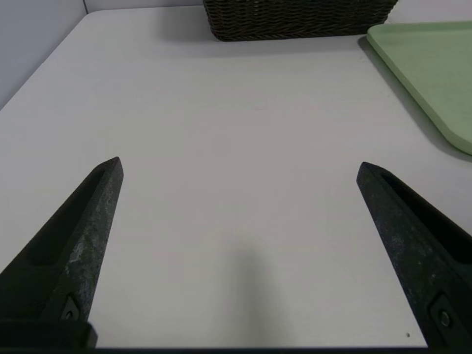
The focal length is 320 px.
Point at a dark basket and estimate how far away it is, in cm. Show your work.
Location: (245, 20)
Edge pixels: (208, 20), (385, 20)
Apparent span = 385 - 208 = 177 px
Physical span ≈ 23.3 cm
Distance from the camera = focal length * physical span / apparent span = 320 * 23.3 / 177 = 42.1 cm
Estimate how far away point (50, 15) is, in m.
0.450
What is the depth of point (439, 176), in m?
0.238
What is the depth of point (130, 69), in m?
0.391
